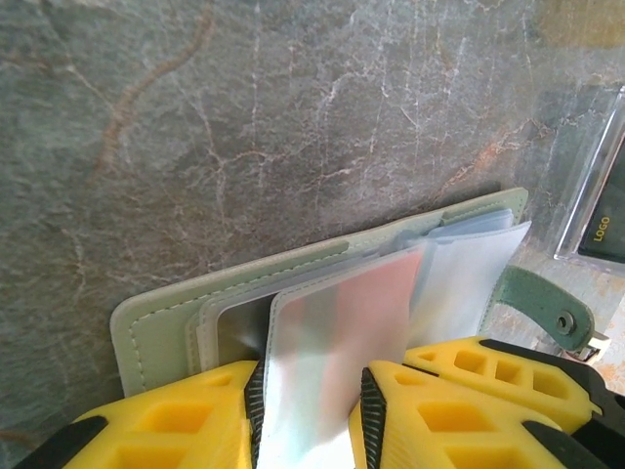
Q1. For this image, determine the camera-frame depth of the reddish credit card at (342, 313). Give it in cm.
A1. About 9.9 centimeters.

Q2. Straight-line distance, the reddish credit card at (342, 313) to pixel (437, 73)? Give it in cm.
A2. About 7.0 centimeters.

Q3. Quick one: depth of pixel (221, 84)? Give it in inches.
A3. About 2.7 inches.

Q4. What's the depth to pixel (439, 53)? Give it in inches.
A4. About 4.0 inches.

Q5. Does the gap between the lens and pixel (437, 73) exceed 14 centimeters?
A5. No.

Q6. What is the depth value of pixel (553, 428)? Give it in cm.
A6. About 6.1 centimeters.

